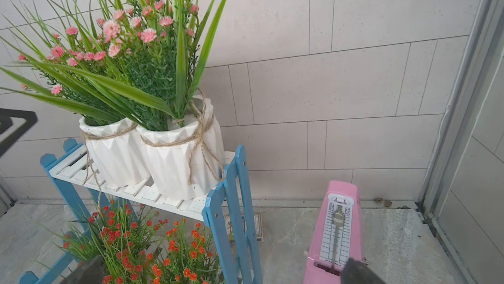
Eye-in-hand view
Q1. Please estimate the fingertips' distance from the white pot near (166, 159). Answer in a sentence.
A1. Distance from the claw tips to the white pot near (166, 159) is estimated at 17.4 cm.

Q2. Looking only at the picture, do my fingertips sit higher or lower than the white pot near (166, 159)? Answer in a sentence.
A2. In the picture, the fingertips appear lower than the white pot near (166, 159).

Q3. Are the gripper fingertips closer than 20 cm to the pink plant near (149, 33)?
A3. yep

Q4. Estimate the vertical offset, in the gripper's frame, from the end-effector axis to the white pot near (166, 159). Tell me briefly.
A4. Shift 5.6 cm down.

